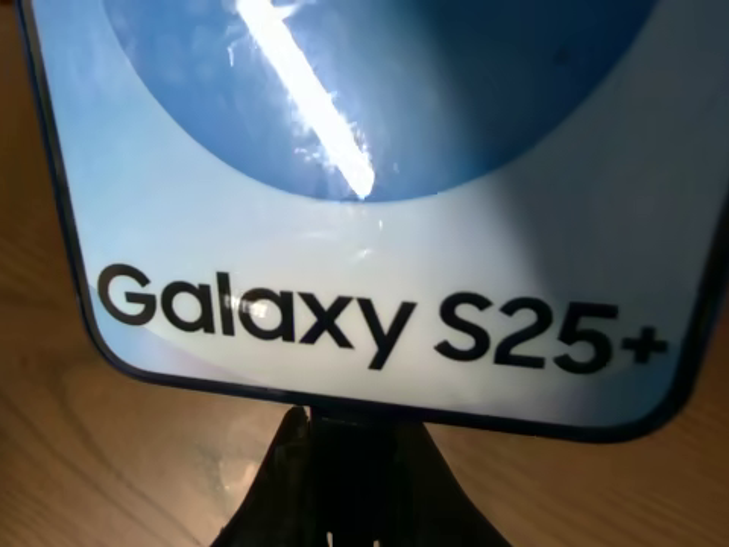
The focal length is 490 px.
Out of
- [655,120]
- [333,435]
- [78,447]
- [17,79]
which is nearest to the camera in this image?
[655,120]

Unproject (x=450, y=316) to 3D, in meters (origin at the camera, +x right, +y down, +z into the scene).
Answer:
(0.011, 0.006, 0.064)

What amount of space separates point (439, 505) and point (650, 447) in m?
0.233

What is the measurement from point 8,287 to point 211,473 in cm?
17.4

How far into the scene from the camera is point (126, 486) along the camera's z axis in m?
0.271

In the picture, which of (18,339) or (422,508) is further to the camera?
(18,339)

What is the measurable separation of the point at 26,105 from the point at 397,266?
350 millimetres

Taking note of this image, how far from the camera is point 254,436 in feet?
0.876

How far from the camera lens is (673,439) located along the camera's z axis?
0.246 metres

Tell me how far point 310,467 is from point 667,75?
6.4cm

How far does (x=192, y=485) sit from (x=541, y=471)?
0.185 metres

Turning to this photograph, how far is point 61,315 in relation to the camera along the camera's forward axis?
0.944 ft

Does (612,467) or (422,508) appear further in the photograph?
(612,467)

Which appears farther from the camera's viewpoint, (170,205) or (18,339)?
(18,339)

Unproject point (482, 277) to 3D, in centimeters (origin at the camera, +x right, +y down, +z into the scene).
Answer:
(1.4, 0.0, 6.2)

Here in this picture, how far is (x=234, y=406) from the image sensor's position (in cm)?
27.0

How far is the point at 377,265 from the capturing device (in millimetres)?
63

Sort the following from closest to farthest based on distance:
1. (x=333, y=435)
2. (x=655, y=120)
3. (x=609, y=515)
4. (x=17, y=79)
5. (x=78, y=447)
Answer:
(x=655, y=120), (x=333, y=435), (x=609, y=515), (x=78, y=447), (x=17, y=79)

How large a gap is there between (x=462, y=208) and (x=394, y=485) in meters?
0.037

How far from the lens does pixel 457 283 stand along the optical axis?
0.063 meters

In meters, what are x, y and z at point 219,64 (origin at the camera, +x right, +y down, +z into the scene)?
(-0.017, -0.024, 0.056)

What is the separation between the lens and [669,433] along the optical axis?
0.810 ft

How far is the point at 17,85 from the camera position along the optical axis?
31.0 centimetres
